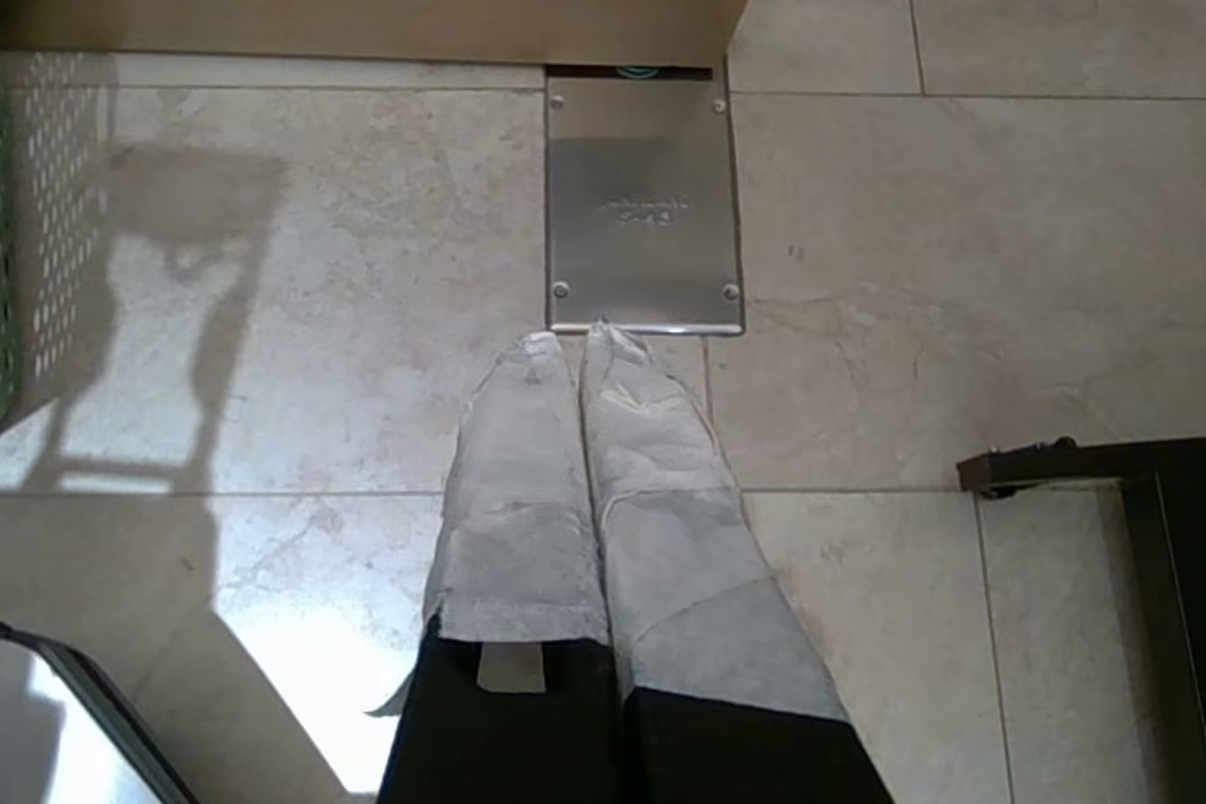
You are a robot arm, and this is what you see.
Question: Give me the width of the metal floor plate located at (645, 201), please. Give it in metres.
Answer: Roughly 0.146 m

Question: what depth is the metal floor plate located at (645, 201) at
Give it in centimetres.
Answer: Roughly 79.3 cm

